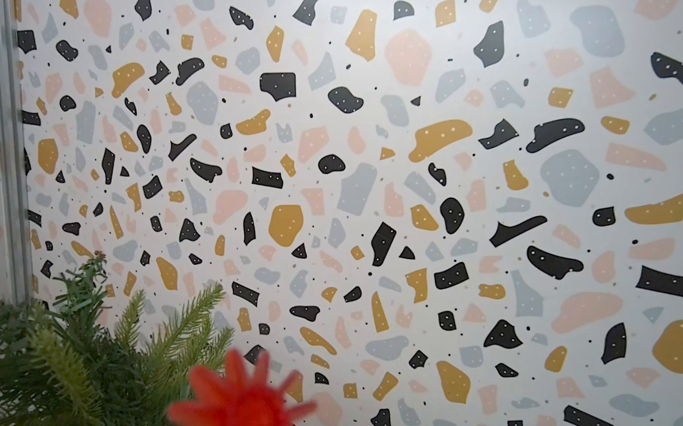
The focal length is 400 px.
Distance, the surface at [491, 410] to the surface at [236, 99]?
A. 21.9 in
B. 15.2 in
A
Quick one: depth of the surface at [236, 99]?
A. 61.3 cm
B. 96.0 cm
A
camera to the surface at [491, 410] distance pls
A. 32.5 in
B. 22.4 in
B
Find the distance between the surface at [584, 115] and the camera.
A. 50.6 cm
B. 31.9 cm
A
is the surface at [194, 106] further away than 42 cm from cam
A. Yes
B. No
A
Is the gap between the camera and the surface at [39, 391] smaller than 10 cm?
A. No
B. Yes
A
